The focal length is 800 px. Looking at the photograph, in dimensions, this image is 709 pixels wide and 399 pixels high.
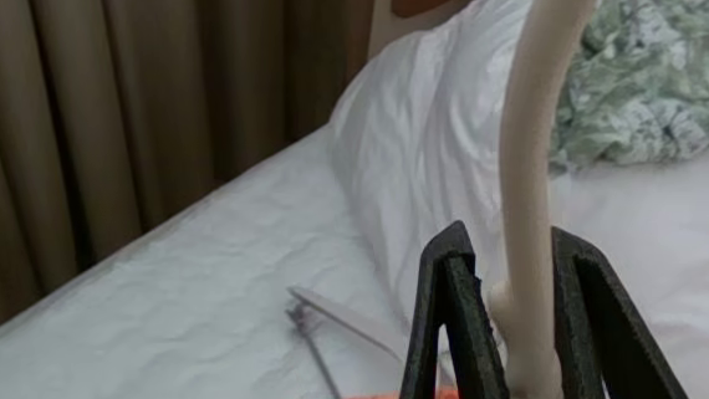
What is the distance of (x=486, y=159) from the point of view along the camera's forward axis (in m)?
1.034

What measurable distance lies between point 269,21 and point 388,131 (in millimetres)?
852

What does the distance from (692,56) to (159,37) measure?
1.214 meters

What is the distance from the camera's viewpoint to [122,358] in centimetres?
109.1

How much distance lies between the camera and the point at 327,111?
2.184 m

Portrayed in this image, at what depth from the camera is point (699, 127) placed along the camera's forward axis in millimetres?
911

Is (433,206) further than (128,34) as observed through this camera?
No

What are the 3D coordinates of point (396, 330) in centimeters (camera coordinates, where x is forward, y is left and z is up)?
(112.2, -6.2, -18.5)

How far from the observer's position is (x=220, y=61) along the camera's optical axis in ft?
6.539

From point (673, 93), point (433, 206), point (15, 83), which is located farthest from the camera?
point (15, 83)

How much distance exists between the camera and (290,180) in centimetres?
139.7

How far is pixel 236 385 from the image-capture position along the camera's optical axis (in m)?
1.067

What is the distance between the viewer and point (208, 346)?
1115mm

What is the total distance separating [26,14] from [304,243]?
2.435 feet

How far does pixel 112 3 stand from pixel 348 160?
692mm

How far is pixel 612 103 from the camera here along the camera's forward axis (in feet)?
3.131

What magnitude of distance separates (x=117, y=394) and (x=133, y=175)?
3.037 feet

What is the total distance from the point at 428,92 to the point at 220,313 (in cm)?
45.3

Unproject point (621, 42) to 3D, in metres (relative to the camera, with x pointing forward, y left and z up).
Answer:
(0.996, -0.338, 0.197)

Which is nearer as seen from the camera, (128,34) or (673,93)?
(673,93)

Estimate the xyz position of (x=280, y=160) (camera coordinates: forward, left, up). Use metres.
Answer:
(1.433, 0.122, 0.064)

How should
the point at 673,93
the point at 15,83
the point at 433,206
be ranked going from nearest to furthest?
the point at 673,93
the point at 433,206
the point at 15,83
